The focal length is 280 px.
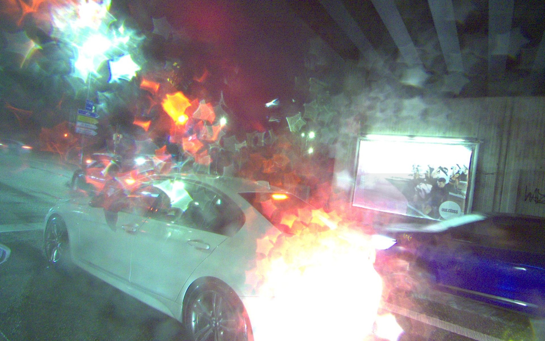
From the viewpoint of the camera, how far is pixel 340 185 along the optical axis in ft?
36.8

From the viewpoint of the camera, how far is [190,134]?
40.3 feet

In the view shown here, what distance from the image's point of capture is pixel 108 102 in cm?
2540

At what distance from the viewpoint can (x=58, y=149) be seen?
138ft

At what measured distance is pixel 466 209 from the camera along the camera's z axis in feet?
29.7

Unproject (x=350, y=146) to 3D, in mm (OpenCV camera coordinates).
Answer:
(3060, -1213, 11083)

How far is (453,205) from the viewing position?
9259mm

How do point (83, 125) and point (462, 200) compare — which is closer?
point (462, 200)

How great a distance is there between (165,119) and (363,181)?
57.5 meters

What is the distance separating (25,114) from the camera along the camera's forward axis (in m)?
50.3

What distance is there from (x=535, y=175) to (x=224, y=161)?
66249 millimetres

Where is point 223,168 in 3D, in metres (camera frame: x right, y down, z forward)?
(-12.34, -2.16, 68.75)

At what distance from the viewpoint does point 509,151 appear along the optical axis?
28.6 ft

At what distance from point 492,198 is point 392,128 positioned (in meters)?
3.79

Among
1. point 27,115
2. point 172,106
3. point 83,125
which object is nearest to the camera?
point 83,125

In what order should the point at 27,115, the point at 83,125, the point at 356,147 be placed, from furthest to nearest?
the point at 27,115, the point at 83,125, the point at 356,147

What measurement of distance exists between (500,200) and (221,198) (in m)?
9.82

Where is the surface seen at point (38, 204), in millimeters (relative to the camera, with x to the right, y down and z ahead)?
(-6164, 671, 7325)

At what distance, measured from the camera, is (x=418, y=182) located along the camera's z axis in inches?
385

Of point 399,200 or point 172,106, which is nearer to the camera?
point 399,200

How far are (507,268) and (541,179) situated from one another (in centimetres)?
664

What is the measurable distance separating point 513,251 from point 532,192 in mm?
6409
